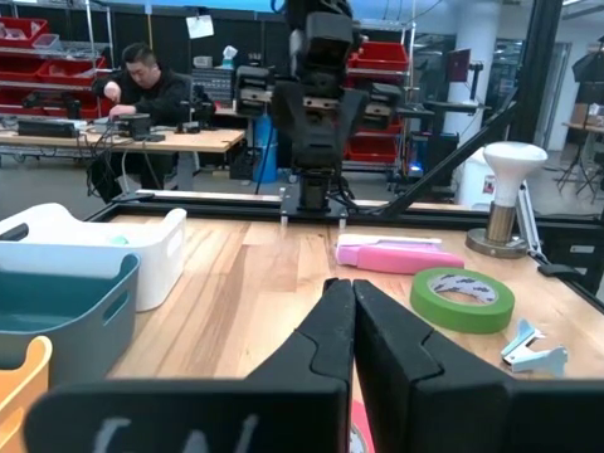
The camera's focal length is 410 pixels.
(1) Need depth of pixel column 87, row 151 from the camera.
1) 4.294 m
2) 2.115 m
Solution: 2) 2.115 m
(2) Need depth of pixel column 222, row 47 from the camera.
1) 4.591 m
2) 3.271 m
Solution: 1) 4.591 m
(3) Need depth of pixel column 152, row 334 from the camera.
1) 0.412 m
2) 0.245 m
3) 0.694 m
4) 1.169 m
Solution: 1) 0.412 m
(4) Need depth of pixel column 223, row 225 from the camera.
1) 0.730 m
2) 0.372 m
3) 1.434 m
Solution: 1) 0.730 m
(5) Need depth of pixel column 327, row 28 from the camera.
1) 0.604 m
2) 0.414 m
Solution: 2) 0.414 m
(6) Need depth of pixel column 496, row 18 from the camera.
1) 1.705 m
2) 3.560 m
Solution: 2) 3.560 m
